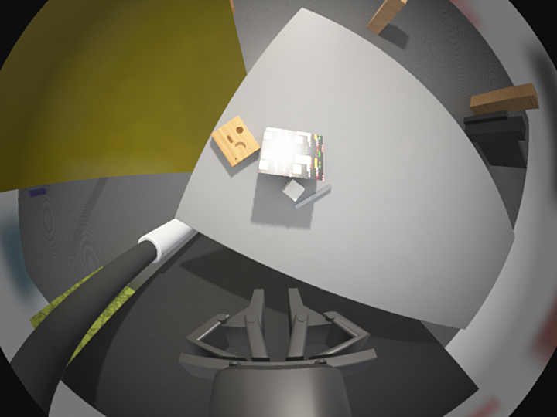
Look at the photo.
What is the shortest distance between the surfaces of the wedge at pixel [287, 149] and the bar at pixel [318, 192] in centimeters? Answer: 2.6
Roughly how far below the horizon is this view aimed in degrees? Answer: 79
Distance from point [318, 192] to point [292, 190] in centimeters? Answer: 7.8
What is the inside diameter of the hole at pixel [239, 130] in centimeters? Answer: 1.9
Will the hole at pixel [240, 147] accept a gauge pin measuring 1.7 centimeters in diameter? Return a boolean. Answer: true
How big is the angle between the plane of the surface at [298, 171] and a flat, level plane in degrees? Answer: 28
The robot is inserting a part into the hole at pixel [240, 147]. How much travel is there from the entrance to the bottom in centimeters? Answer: 0.5
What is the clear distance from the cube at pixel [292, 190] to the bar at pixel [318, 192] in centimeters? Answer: 1.4
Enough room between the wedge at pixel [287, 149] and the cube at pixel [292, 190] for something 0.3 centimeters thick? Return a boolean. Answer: true
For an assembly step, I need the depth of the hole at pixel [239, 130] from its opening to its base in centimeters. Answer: 1.3
